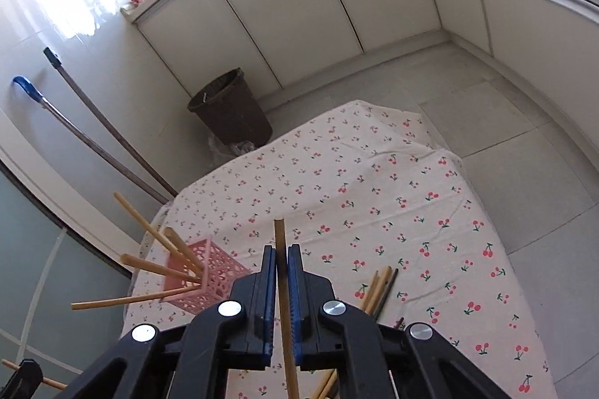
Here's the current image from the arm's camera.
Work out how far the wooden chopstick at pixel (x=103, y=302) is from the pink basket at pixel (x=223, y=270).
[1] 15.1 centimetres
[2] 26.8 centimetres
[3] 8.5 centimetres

1

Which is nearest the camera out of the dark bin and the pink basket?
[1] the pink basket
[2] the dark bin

1

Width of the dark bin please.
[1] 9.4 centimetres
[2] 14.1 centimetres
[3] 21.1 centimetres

3

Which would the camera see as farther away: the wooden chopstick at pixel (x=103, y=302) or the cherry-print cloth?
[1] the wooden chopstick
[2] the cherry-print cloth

2

